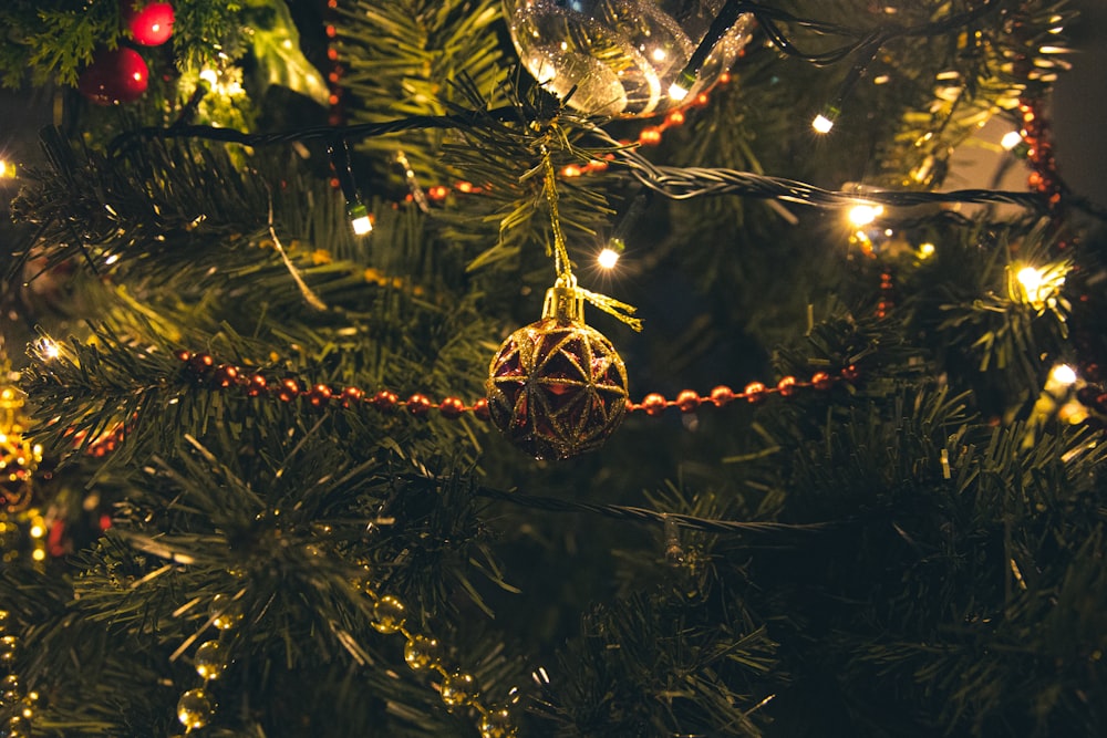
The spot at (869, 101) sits 565 mm from the camera.
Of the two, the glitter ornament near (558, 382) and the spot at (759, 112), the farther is the spot at (759, 112).
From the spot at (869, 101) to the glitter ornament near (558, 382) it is 252 mm.
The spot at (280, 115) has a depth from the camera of 538 mm.
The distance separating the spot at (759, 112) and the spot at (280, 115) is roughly 231 mm.
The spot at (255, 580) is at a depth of 346 mm.
